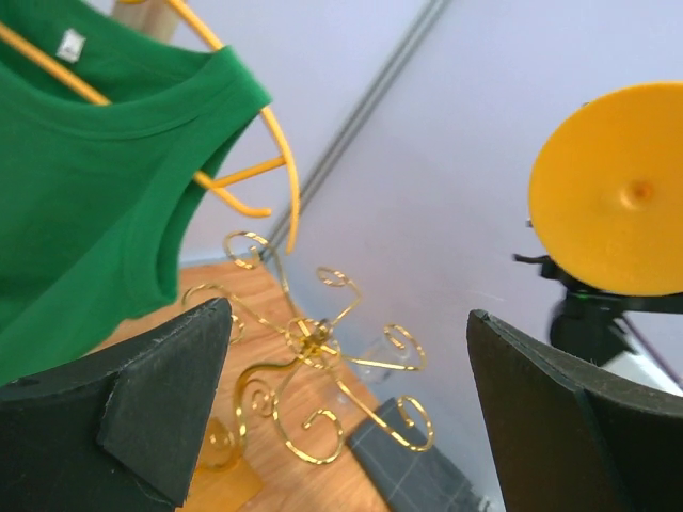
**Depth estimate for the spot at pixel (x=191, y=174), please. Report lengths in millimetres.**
Approximately 288 millimeters.

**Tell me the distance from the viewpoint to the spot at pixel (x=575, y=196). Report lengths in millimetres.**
Approximately 159 millimeters.

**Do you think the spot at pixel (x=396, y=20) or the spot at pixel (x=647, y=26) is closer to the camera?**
The spot at pixel (x=647, y=26).

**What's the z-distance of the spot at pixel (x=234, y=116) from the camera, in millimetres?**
Approximately 272 millimeters.

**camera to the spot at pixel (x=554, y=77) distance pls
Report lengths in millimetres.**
Approximately 690 millimeters.

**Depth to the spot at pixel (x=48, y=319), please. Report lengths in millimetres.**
Approximately 317 millimeters.

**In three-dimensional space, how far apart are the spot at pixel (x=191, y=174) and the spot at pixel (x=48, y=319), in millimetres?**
Approximately 164 millimeters.

